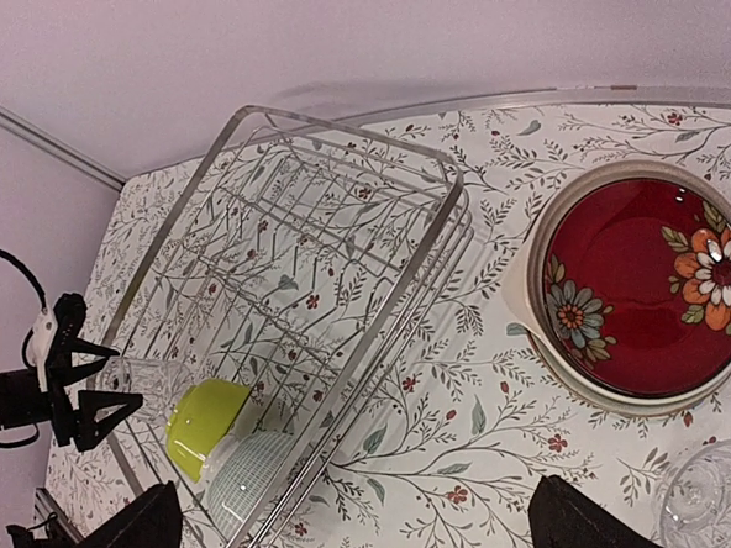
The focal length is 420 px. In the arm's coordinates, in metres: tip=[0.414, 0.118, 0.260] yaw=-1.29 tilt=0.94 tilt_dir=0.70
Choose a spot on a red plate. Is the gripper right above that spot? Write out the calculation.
Red plate: at (642, 274)
Spot straight below the gripper: (512, 462)
Gap right in the image ≈ 0.121 m
Gap up in the image ≈ 0.115 m
Image right, in the arm's axes = (cos(yaw), sin(yaw)) = (cos(-1.29), sin(-1.29)) = (0.277, -0.961)
Image up, in the arm's axes = (-sin(yaw), cos(yaw)) = (0.961, 0.277)
Move = gap right · image right + gap up · image up = 0.121 · (0.277, -0.961) + 0.115 · (0.961, 0.277) = (0.144, -0.084) m
Goal = tip + move = (0.414, 0.118) + (0.144, -0.084) = (0.558, 0.034) m
Distance to move = √(0.144² + (-0.084)²) = 0.167 m
Lined up (within 0.02 m)? 0.167 ≥ 0.02, so no
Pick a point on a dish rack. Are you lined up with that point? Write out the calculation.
Dish rack: at (314, 237)
Spot straight below the gripper: (512, 462)
Gap right in the image ≈ -0.185 m
Gap up in the image ≈ 0.253 m
Image right, in the arm's axes = (cos(yaw), sin(yaw)) = (cos(-1.29), sin(-1.29)) = (0.277, -0.961)
Image up, in the arm's axes = (-sin(yaw), cos(yaw)) = (0.961, 0.277)
Move = gap right · image right + gap up · image up = -0.185 · (0.277, -0.961) + 0.253 · (0.961, 0.277) = (0.192, 0.248) m
Goal = tip + move = (0.414, 0.118) + (0.192, 0.248) = (0.606, 0.366) m
Distance to move = √(0.192² + 0.248²) = 0.314 m
Lined up (within 0.02 m)? 0.314 ≥ 0.02, so no
